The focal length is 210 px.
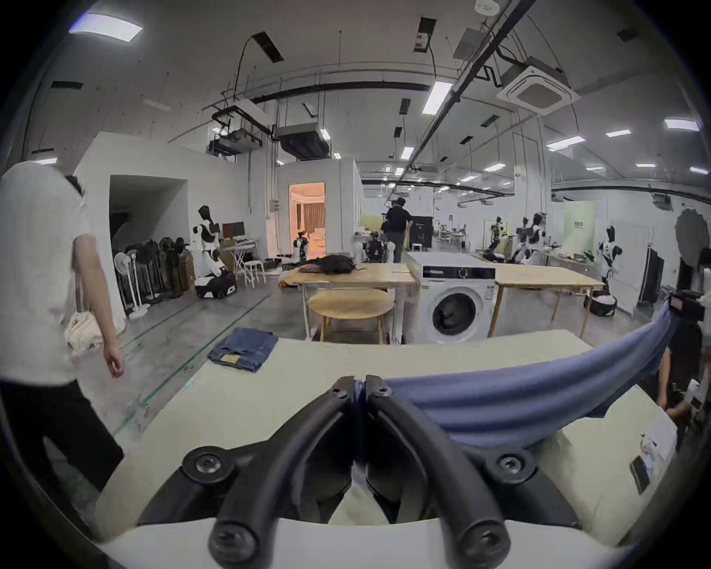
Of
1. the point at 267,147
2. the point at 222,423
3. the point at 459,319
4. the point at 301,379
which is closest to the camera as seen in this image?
the point at 222,423

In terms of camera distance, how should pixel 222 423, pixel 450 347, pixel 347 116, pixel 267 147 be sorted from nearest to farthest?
1. pixel 222 423
2. pixel 450 347
3. pixel 267 147
4. pixel 347 116

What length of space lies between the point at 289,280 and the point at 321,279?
0.749 ft

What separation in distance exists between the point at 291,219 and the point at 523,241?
6.43m

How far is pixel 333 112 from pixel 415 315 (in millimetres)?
7494

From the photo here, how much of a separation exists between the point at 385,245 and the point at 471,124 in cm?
726.8

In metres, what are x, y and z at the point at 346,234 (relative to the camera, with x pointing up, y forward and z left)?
(1.483, 6.086, 0.284)

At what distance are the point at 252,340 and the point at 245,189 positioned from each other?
5.79 m

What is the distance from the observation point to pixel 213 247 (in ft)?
9.70

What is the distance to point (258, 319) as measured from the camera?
240.2 centimetres

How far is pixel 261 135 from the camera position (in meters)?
4.52

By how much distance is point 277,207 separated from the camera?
5.83 meters

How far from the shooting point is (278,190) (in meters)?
5.74

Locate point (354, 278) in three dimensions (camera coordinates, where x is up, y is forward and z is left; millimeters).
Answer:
(49, 1473, 8)

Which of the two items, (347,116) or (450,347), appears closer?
(450,347)

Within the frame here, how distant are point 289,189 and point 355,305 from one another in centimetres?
541.2

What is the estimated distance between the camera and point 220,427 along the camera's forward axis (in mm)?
435

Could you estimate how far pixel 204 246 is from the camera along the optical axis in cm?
282.4

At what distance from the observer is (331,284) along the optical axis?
1445 millimetres

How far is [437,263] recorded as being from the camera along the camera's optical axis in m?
1.35

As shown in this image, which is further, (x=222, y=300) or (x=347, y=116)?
(x=347, y=116)

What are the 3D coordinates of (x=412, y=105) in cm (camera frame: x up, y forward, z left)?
(583.6, 505.6, -185.0)
